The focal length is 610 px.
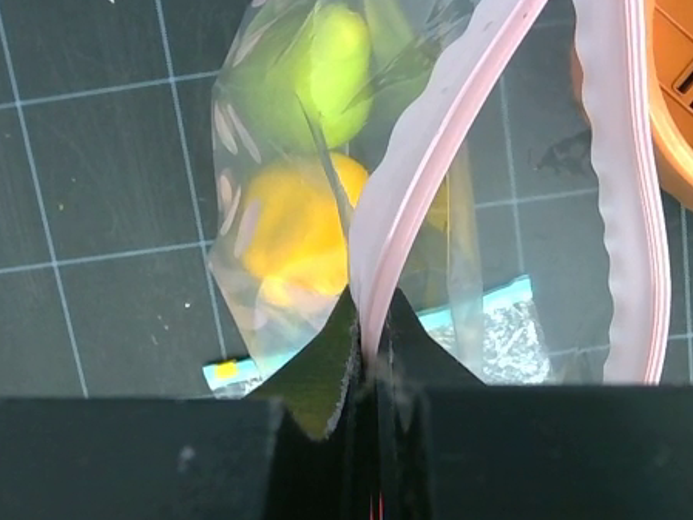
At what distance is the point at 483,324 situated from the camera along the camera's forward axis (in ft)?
1.385

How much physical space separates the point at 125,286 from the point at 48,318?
6.1 centimetres

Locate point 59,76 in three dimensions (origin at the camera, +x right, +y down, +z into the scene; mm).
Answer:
(-184, -118, 394)

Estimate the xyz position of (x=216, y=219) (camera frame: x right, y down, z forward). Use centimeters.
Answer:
(-8.5, -2.7, 40.6)

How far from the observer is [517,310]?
41.5 cm

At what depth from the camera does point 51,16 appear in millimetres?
386

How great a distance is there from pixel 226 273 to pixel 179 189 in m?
0.063

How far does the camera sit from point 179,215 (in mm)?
408

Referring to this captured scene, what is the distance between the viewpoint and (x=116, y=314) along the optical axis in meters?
0.428

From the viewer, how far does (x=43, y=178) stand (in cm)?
41.1

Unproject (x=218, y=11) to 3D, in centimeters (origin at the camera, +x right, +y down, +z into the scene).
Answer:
(-8.0, -15.6, 37.6)

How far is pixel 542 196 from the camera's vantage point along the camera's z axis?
397mm

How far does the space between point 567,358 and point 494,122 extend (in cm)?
17.3

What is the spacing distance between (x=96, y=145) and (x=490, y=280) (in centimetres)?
27.7

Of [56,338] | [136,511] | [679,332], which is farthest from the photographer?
[56,338]

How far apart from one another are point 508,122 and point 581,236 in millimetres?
93

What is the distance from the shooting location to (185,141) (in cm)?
39.6

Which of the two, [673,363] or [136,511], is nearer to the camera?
[136,511]

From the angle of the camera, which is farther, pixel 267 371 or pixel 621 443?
pixel 267 371

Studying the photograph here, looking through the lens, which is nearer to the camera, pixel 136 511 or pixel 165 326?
pixel 136 511

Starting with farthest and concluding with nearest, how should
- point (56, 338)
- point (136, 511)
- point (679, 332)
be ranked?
point (56, 338) → point (679, 332) → point (136, 511)

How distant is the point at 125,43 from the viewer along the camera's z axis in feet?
1.265

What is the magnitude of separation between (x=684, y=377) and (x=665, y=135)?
25.9cm
